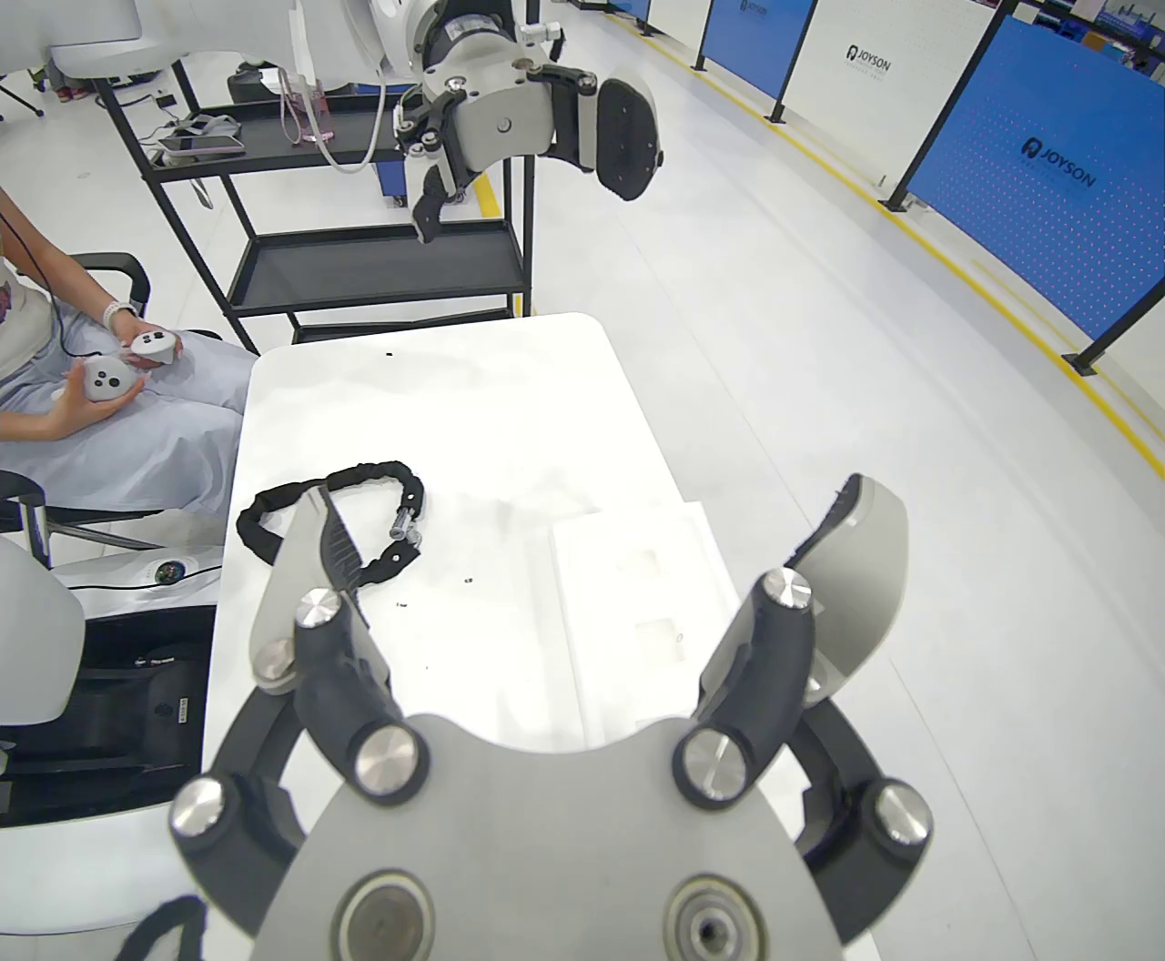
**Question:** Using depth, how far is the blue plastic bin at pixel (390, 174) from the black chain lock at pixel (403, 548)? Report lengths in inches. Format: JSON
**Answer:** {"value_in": 77.3}

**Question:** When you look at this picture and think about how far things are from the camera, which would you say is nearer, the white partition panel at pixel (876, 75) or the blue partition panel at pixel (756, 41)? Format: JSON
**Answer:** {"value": "white partition panel"}

